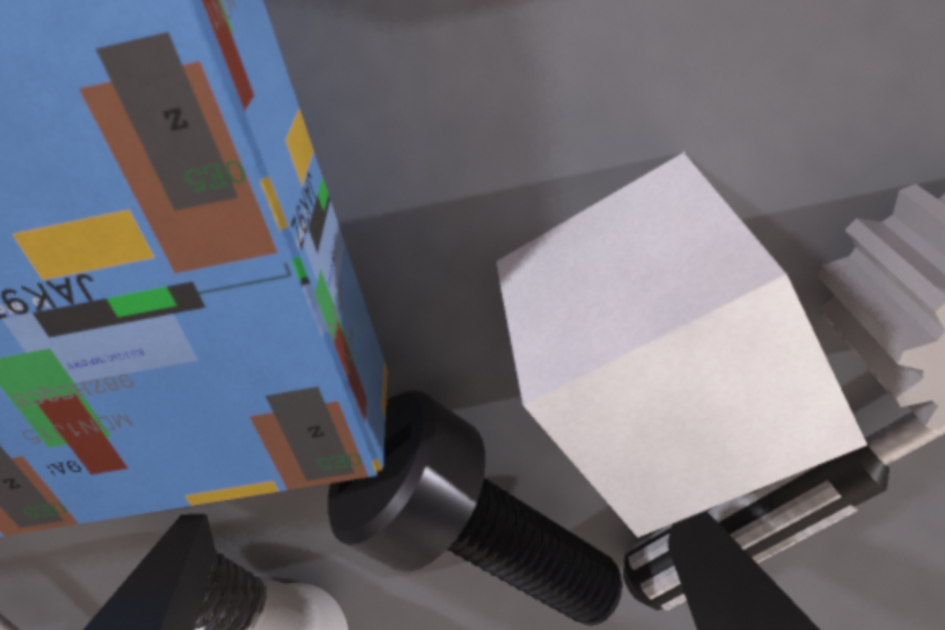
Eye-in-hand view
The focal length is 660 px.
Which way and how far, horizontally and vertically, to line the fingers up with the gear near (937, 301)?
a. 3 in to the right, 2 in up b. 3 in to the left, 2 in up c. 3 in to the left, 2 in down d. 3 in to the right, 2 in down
a

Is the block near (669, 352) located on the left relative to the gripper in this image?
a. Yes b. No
b

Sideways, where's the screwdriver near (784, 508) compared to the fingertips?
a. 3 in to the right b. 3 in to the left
a

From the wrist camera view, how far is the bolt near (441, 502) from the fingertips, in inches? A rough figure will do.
1 in

